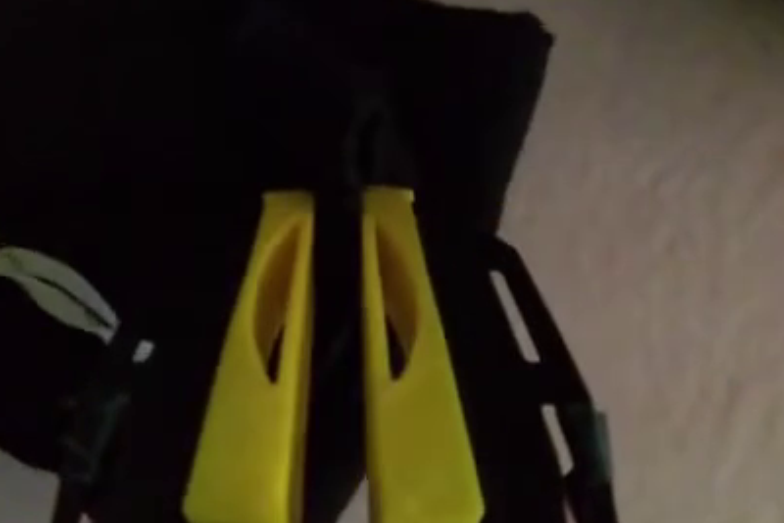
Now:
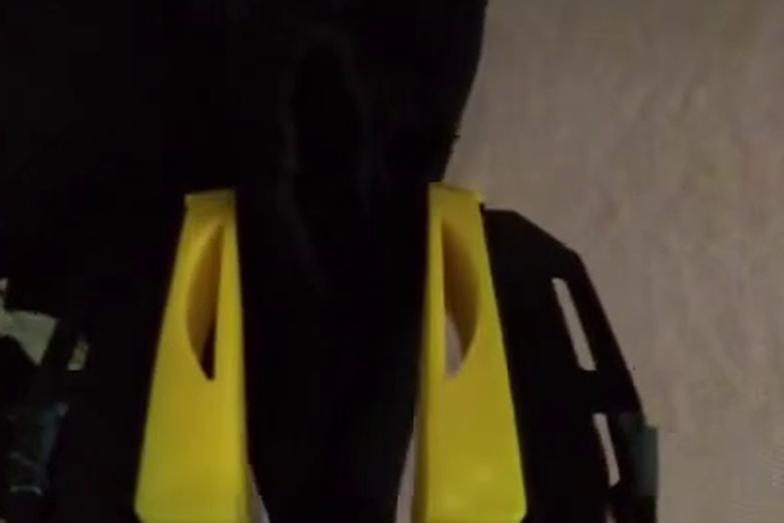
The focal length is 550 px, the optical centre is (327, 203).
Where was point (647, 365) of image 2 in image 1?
[610, 377]
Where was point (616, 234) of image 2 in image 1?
[611, 273]
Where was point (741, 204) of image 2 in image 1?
[705, 274]
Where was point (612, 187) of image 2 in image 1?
[617, 236]
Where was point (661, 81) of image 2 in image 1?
[671, 164]
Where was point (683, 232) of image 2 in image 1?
[659, 283]
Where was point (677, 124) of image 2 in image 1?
[675, 201]
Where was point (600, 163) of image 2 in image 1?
[612, 215]
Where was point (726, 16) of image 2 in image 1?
[731, 127]
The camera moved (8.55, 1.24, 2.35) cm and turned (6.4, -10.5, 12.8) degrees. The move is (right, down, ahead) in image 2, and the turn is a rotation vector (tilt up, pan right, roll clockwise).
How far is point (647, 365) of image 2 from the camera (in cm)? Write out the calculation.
Same point in image 1: (610, 377)
Lens distortion: too large to triangulate
Estimated depth ≈ 19.2 cm
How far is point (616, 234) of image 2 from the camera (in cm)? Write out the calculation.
Same point in image 1: (611, 273)
Lens distortion: too large to triangulate
Estimated depth ≈ 21.0 cm
